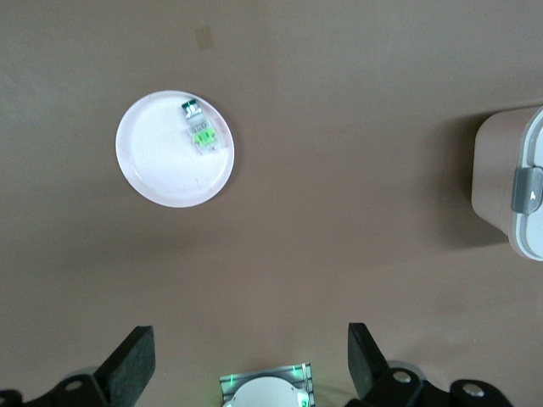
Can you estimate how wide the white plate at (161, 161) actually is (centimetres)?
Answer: 18.5 cm.
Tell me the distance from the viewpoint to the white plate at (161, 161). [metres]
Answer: 0.542 m.
